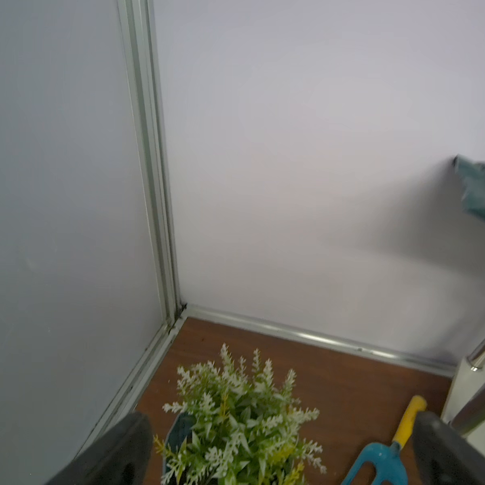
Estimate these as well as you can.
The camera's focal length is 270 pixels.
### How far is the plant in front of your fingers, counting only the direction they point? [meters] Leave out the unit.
0.079

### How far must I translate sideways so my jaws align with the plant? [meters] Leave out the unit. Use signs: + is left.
+0.029

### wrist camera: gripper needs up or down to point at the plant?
down

